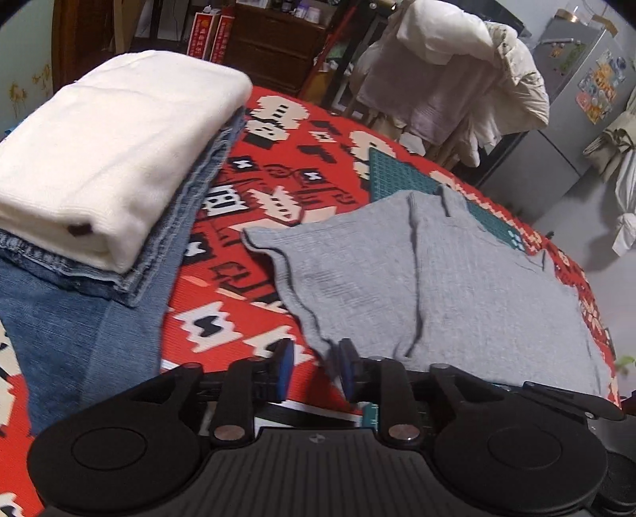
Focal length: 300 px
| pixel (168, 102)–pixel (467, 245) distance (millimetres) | 315 |
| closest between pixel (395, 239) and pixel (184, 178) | pixel (184, 178) |
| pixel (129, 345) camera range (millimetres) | 118 |
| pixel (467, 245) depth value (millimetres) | 301 |
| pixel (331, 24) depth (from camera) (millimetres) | 1079 |
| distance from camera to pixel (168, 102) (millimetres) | 150 |
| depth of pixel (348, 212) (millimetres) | 260 |
